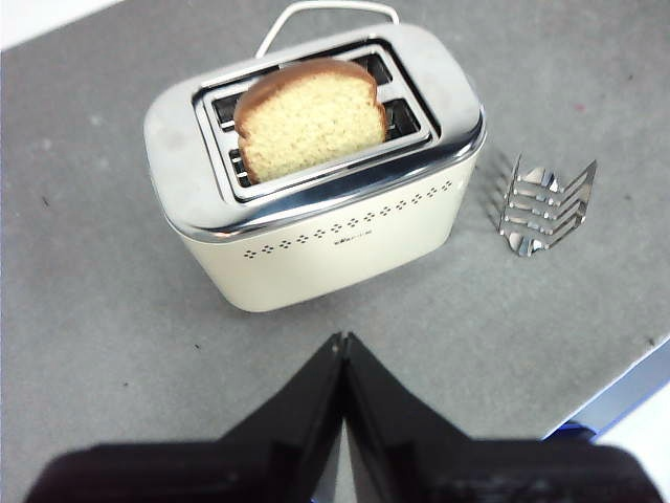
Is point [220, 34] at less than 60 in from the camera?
Yes
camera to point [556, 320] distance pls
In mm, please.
Roughly 466 mm
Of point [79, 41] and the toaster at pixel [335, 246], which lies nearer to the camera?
The toaster at pixel [335, 246]
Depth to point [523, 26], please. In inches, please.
Roughly 25.3 in
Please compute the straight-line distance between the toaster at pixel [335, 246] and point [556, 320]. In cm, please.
Roughly 24.3 cm
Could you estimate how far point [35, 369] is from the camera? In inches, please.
Roughly 18.4 in
